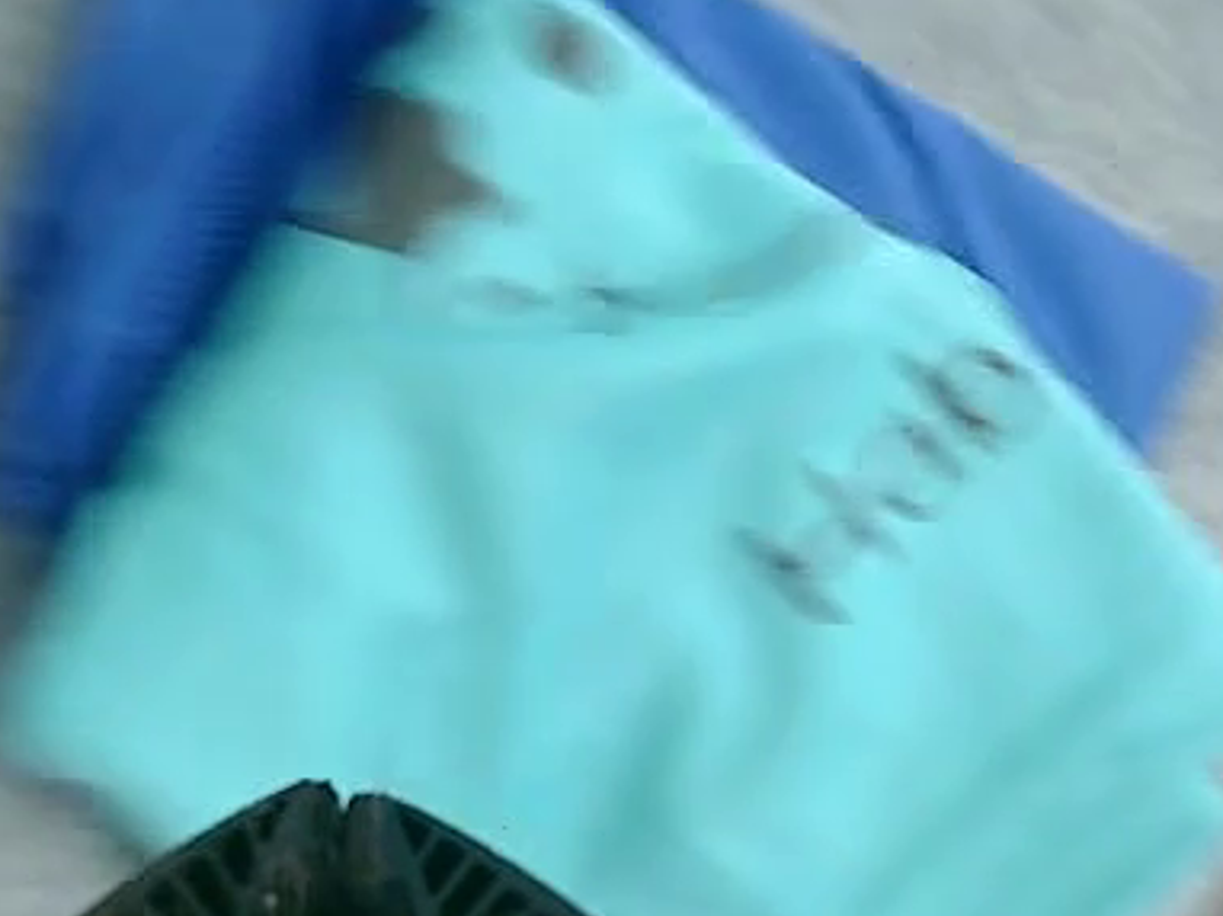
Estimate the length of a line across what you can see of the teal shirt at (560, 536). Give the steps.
Physical size: about 16.7 cm
Edge pixels: (223, 321), (1151, 914)
Size in the image = sqrt((1151 - 223)^2 + (914 - 321)^2) = 1101 px
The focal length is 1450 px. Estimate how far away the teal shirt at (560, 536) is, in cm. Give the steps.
Depth = focal length * physical size / size in the image = 1450 * 16.7 / 1101 = 22.0 cm
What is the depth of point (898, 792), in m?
0.219
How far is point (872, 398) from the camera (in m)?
0.219
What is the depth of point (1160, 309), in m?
0.255
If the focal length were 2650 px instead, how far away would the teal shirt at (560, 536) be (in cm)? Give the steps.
Depth = focal length * physical size / size in the image = 2650 * 16.7 / 1101 = 40.2 cm
